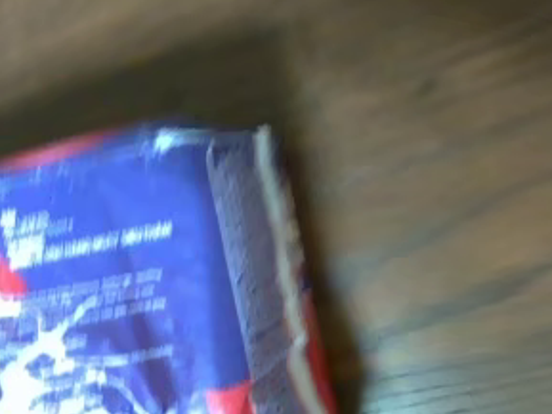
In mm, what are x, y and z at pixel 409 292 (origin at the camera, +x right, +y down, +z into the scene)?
(42, 27, 191)

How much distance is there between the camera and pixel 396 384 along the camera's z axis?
0.638ft

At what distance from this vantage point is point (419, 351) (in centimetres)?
19.2

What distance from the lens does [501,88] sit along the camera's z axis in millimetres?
179

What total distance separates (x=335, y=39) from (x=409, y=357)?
101 mm

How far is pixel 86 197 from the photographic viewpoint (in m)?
0.16

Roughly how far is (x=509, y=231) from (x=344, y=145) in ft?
0.18

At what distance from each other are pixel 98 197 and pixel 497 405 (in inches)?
5.23

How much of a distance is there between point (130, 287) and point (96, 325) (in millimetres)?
14

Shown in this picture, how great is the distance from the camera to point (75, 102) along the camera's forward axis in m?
0.21

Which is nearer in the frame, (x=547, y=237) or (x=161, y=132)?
(x=161, y=132)

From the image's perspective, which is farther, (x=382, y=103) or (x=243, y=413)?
(x=382, y=103)

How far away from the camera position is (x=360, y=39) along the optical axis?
0.617 feet

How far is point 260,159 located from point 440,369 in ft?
0.28

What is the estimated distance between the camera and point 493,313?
0.18 m

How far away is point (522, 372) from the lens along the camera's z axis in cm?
18.4

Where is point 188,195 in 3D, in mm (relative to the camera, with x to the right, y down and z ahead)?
(-22, -3, 156)

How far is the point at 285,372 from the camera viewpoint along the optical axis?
17.1 cm

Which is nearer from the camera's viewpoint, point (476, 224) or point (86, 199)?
point (86, 199)

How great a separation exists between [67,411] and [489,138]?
141mm

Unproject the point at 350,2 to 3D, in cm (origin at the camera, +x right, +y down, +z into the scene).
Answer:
(2.2, -6.1, 18.8)
